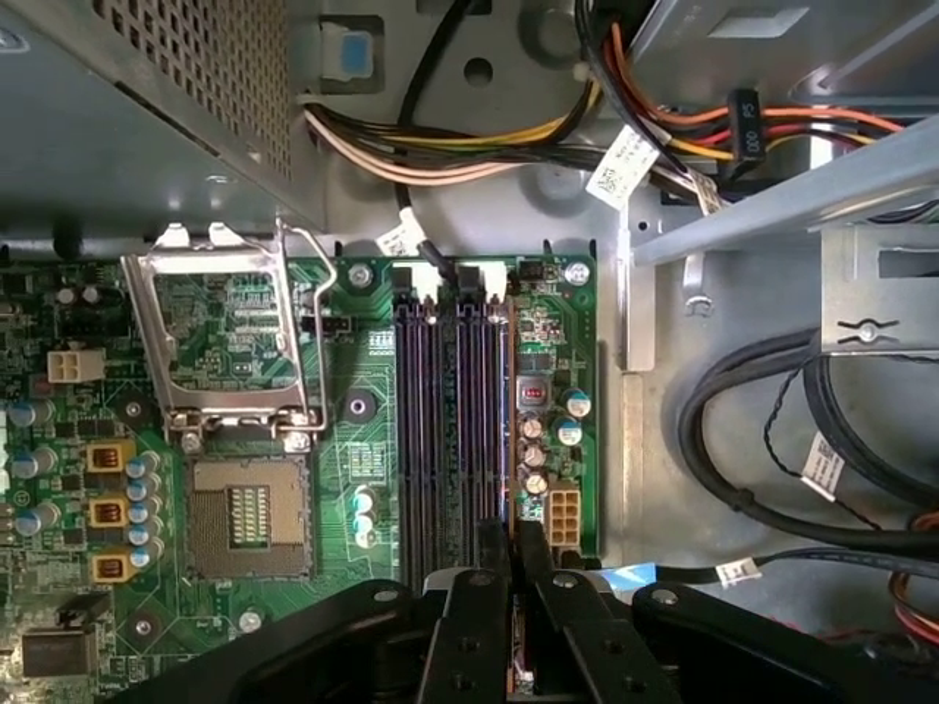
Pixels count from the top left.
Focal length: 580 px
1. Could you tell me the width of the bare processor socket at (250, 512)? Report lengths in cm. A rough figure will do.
4 cm
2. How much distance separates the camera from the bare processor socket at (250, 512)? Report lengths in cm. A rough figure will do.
19 cm
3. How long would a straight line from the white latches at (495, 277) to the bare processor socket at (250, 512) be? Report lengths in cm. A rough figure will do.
11 cm
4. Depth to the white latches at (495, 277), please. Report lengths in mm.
176 mm
